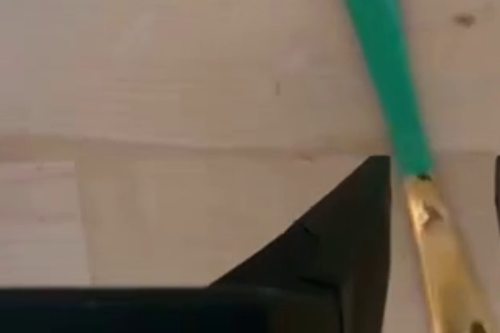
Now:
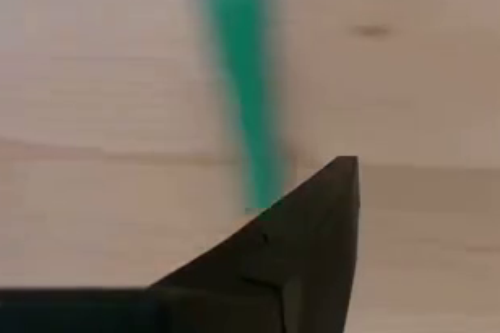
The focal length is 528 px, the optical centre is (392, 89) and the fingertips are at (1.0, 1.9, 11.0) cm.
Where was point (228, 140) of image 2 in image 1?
[337, 132]
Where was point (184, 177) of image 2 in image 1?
[289, 172]
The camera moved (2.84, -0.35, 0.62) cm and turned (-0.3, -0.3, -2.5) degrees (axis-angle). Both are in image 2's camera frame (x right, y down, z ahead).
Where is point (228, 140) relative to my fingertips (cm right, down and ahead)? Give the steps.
Same point in image 1: (337, 132)
Lens distortion: small
With the camera's turn undone = (337, 132) rotated by (0.3, 0.3, 2.5) degrees = (338, 127)
Shift in x = 338 - 228 = 110 px
Pixels from centre = 338 - 392 = -54 px
Depth = (focal length × move right - pixels from centre × move ahead) / shift = (528 × 2.84 - (-54) × 0.62) / 110 = (1499.52 - (-33.48)) / 110 = 1533 / 110 = 13.9 cm
Right of the camera = (x - centre x) × depth / focal length = (228 - 392) × 13.9 / 528 = -4.3 cm
Down from the camera = (y - centre y) × depth / focal length = (140 - 89) × 13.9 / 528 = 1.3 cm
From the fingertips = (right, down, depth) - fingertips = (-4.3, 1.3, 13.9) - (1.0, 1.9, 11.0) = (-5.3, -0.6, 2.9) cm
If I closed now, would that point be between the fingertips? no
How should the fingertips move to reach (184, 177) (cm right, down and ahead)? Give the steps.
Same point in image 1: (289, 172)
Lens distortion: small
With the camera's turn undone = (289, 172) rotated by (0.3, 0.3, 2.5) degrees = (288, 165)
Shift in x = 288 - 184 = 104 px
Pixels from centre = 288 - 392 = -104 px
Depth = (focal length × move right - pixels from centre × move ahead) / shift = (528 × 2.84 - (-104) × 0.62) / 104 = (1499.52 - (-64.48)) / 104 = 1564 / 104 = 15.0 cm
Right of the camera = (x - centre x) × depth / focal length = (184 - 392) × 15.0 / 528 = -5.9 cm
Down from the camera = (y - centre y) × depth / focal length = (177 - 89) × 15.0 / 528 = 2.5 cm
From the fingertips = (right, down, depth) - fingertips = (-5.9, 2.5, 15.0) - (1.0, 1.9, 11.0) = (-6.9, 0.6, 4.0) cm
If I closed now, would that point be between the fingertips? no
